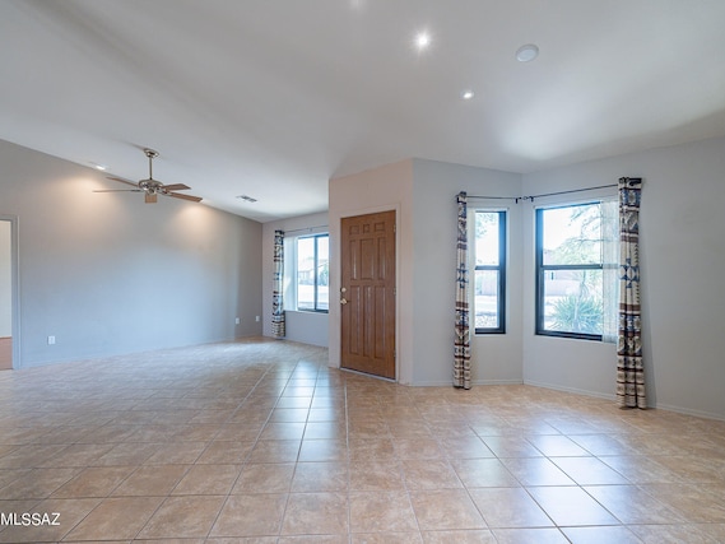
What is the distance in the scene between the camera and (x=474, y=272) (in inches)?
163

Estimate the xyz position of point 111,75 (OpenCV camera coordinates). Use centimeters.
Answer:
(-224, -175, 302)

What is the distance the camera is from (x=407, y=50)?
236cm

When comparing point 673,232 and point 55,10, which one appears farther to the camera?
point 673,232

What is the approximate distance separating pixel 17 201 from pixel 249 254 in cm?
374

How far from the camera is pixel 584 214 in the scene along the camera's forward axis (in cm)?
394

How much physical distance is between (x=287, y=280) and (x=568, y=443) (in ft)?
18.9

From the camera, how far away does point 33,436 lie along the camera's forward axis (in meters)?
2.72

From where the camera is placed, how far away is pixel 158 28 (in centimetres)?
239

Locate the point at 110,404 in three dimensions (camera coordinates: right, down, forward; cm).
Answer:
(-256, 134, 344)

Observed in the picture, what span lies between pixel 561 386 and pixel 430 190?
108 inches

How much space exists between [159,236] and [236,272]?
1.65 meters

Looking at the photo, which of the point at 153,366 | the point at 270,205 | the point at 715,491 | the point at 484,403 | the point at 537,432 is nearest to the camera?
the point at 715,491

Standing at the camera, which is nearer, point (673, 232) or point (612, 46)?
point (612, 46)

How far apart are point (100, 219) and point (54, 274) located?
3.47 ft

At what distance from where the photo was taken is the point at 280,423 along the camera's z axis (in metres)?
3.02

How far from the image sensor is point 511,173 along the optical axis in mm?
4278

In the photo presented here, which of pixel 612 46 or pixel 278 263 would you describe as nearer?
pixel 612 46

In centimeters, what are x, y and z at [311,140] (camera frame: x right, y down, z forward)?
(-56, -144, 375)

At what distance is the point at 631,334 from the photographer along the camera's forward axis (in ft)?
11.2

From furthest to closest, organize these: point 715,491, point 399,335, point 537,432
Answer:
point 399,335 → point 537,432 → point 715,491

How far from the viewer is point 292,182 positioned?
508 cm

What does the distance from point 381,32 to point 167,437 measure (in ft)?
11.1
